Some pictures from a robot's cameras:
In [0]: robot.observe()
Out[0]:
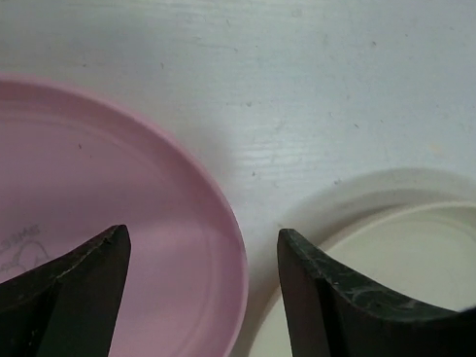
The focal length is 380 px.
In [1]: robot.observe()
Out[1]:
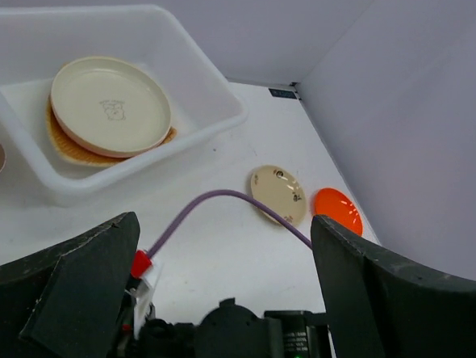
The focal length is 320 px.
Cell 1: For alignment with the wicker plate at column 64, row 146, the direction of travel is left.
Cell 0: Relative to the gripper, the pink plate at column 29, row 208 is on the left.
